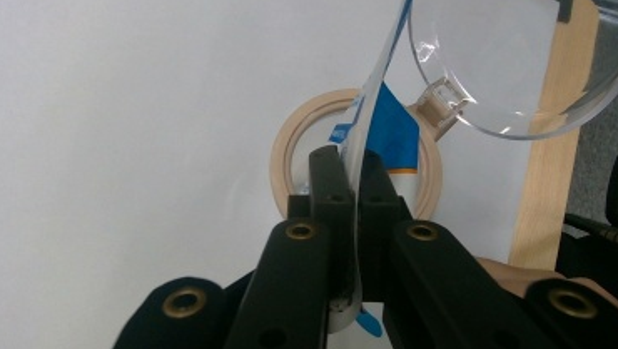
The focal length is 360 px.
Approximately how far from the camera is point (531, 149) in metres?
0.28

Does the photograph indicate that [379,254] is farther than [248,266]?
No

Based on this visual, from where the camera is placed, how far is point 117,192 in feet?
0.84

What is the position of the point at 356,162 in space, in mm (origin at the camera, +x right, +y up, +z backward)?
(13, 3, -99)

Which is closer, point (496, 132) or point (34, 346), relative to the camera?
point (496, 132)

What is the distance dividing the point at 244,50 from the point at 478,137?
0.19m

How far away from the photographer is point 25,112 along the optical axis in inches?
10.64

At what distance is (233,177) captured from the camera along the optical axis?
25.9 centimetres

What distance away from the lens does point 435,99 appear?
0.16 metres

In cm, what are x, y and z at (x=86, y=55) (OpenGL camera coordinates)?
(-17.1, 9.1, -28.3)

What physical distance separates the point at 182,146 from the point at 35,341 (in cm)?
15.5

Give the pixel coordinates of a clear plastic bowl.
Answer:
(498,60)

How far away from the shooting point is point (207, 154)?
264mm

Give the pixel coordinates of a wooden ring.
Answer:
[294, 152]

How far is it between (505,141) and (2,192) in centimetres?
36.3

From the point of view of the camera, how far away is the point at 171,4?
11.66 inches

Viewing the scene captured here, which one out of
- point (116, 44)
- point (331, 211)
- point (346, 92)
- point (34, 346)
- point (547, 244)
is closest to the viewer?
point (331, 211)

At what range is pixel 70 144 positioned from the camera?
264 millimetres

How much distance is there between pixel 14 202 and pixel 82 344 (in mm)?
110
